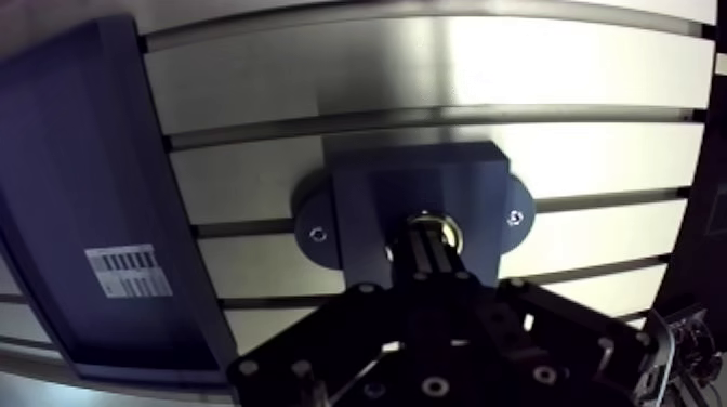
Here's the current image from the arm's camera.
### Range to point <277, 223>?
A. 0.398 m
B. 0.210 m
B.

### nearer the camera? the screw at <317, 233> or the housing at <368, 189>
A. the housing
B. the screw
A.

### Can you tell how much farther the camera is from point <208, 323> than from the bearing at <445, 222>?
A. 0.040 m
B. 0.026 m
A.

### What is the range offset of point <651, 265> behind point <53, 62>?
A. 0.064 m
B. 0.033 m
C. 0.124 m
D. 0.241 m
A.

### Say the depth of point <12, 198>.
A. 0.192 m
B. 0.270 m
A.

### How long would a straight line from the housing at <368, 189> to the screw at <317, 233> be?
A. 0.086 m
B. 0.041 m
B.

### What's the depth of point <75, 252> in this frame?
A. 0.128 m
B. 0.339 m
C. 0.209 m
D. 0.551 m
C.

